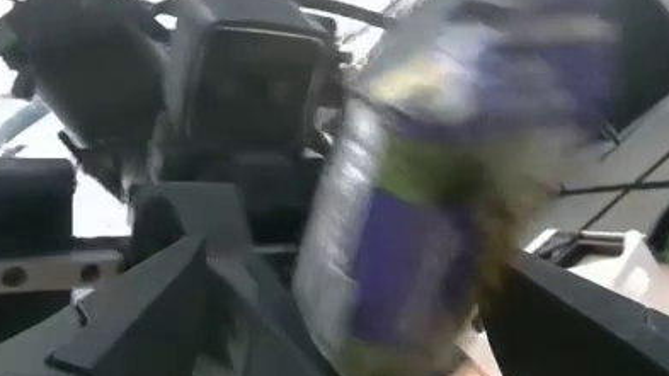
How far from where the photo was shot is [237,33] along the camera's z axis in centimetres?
16.9

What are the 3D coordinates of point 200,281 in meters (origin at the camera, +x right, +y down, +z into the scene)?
(-0.024, 0.017, 0.098)

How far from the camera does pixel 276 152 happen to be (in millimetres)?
199

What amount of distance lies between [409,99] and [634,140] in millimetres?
4040

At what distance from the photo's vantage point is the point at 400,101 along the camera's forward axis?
65 millimetres

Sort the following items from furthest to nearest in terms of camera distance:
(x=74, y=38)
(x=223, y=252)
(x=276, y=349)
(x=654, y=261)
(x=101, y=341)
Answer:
1. (x=654, y=261)
2. (x=74, y=38)
3. (x=223, y=252)
4. (x=276, y=349)
5. (x=101, y=341)

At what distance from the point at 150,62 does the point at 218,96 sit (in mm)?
62

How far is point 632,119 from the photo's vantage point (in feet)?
12.500

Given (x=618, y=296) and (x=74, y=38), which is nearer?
(x=618, y=296)

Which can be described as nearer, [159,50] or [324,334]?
[324,334]

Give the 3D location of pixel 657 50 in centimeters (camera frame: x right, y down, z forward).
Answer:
(207.3, -89.3, 369.3)

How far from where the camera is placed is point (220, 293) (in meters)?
0.138

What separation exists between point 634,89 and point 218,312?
4188mm

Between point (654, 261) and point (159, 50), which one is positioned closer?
point (159, 50)

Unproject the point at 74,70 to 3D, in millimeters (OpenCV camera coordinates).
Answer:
(-103, -46, 209)

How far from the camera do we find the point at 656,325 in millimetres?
74

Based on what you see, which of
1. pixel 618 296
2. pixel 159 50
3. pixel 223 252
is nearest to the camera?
pixel 618 296

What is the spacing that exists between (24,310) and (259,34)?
4.26 inches

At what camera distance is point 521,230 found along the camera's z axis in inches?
3.00

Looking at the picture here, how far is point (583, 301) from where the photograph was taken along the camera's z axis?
80mm

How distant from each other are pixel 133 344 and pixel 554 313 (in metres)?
0.059

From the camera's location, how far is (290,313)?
0.406 feet

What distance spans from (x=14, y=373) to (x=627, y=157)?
3.871 meters
